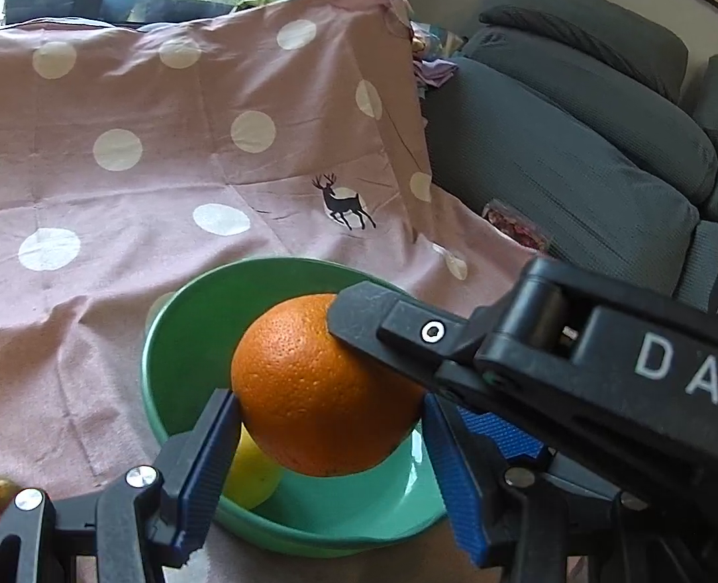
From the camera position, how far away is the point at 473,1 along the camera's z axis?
997mm

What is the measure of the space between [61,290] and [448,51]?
100.8 centimetres

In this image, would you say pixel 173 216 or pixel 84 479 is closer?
pixel 84 479

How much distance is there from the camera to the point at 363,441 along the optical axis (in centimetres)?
10.2

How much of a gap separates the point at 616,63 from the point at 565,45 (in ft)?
0.436

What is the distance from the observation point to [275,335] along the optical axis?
109mm

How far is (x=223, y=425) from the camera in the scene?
96 mm

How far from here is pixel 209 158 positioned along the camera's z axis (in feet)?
1.665

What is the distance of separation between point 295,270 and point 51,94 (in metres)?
0.435

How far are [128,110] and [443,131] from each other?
22.22 inches

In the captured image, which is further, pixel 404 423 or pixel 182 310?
pixel 182 310

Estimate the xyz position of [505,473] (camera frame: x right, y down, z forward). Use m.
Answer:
(0.032, 0.039, 0.076)

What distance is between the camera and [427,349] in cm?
8.1

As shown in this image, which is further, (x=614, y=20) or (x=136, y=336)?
(x=614, y=20)

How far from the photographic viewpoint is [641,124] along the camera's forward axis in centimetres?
66.9

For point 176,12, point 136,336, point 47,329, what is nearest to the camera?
point 47,329

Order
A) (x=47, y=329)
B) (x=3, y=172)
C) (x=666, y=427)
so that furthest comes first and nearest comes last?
(x=3, y=172), (x=47, y=329), (x=666, y=427)

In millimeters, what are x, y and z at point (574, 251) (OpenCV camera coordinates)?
(361, -68, 609)

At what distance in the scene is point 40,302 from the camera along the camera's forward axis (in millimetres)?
253

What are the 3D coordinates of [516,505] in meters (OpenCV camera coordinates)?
(0.032, 0.042, 0.068)

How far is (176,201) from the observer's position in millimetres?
434

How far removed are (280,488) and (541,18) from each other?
1.069m

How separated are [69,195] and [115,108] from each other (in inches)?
6.16
